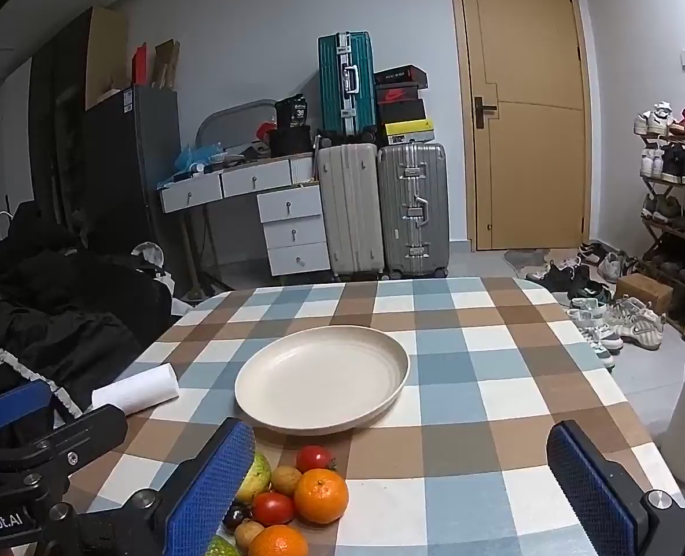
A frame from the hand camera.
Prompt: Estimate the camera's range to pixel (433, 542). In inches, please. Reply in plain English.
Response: The distance between the lens and pixel (433, 542) is 7.4 inches.

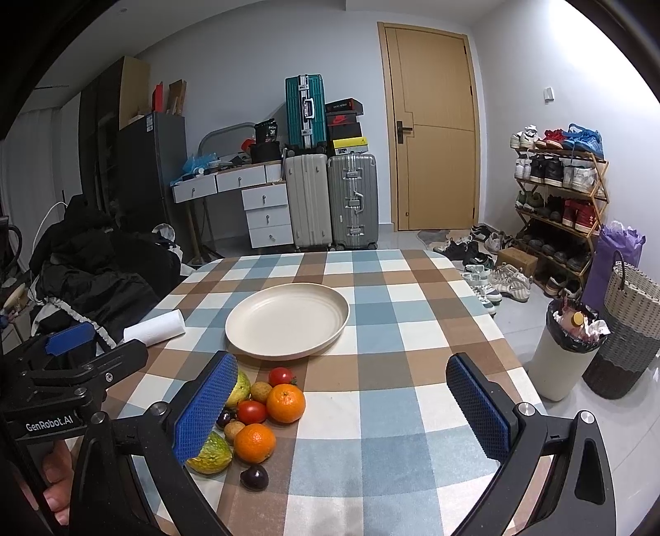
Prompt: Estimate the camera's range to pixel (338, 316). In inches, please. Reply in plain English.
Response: The distance between the lens and pixel (338, 316) is 15.6 inches.

